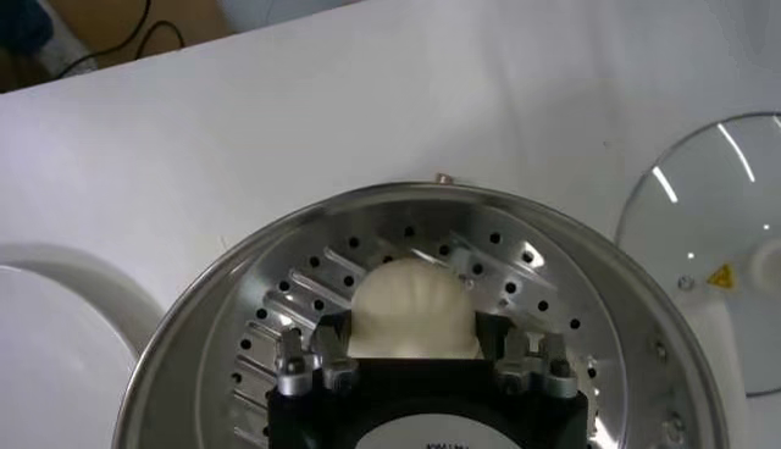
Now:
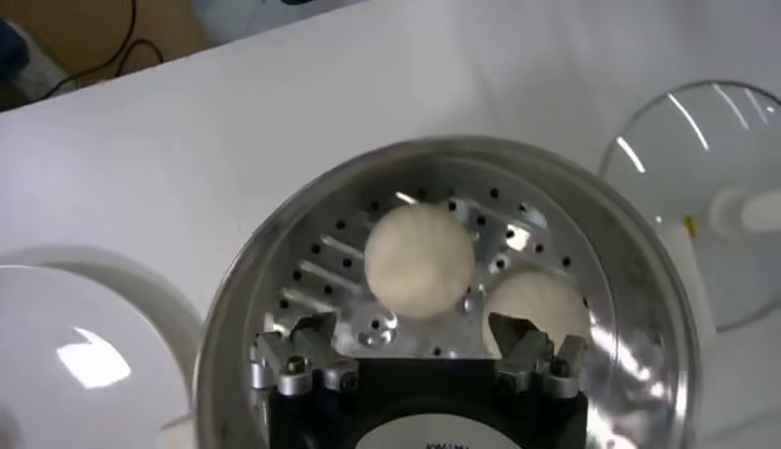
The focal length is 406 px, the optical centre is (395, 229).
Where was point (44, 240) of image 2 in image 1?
[20, 237]
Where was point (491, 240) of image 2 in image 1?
[488, 293]
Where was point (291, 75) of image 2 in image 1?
[289, 76]
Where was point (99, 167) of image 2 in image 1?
[80, 164]
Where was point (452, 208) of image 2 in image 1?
[444, 252]
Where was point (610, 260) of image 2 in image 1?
[627, 328]
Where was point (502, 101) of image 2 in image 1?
[521, 119]
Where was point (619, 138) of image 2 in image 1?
[654, 168]
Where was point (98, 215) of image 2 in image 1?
[77, 214]
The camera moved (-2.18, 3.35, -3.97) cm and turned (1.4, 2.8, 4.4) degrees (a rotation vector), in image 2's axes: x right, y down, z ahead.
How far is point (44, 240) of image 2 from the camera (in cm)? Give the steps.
Same point in image 1: (20, 237)
Lens distortion: small
Corrected for the turn = (20, 237) rotated by (-1.4, -2.8, -4.4) degrees = (-17, 279)
Parallax in x = -17 − 44 = -61 px
Pixels from centre = -17 − 395 = -412 px
Depth = (focal length × move right − pixels from centre × move ahead) ÷ parallax = (406 × (-2.18) − (-412) × (-3.97)) ÷ (-61) = (-885.08 − 1635.64) ÷ (-61) = -2520.72 ÷ (-61) = 41.3 cm
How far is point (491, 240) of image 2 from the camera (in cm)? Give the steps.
Same point in image 1: (488, 293)
Lens distortion: small
Corrected for the turn = (488, 293) rotated by (-1.4, -2.8, -4.4) degrees = (473, 296)
Parallax in y = 296 − 240 = 56 px
Pixels from centre = 296 − 229 = 67 px
Depth = (focal length × move down − pixels from centre × move ahead) ÷ parallax = (406 × 3.35 − 67 × (-3.97)) ÷ 56 = (1360.1 − (-265.99)) ÷ 56 = 1626.09 ÷ 56 = 29.0 cm
